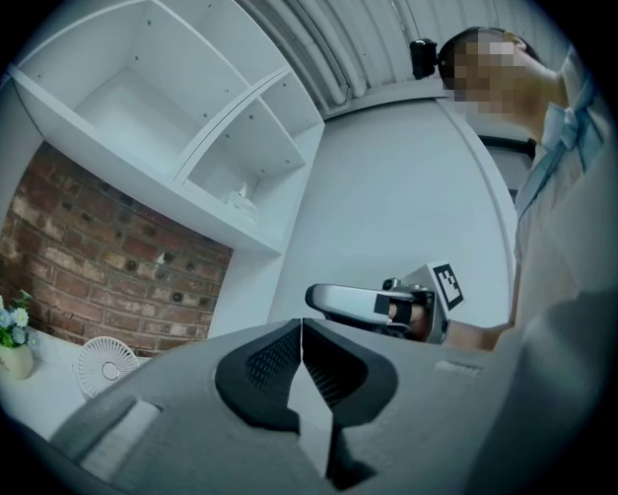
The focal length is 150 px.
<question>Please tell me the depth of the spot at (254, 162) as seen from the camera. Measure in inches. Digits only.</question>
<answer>19.6</answer>
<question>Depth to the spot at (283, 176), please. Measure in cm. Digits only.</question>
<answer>51.4</answer>
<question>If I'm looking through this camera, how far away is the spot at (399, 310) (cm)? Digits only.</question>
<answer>13.4</answer>
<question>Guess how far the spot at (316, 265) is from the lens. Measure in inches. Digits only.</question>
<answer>27.8</answer>
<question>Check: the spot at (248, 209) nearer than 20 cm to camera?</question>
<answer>no</answer>
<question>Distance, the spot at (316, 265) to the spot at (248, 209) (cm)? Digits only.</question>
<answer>44.6</answer>
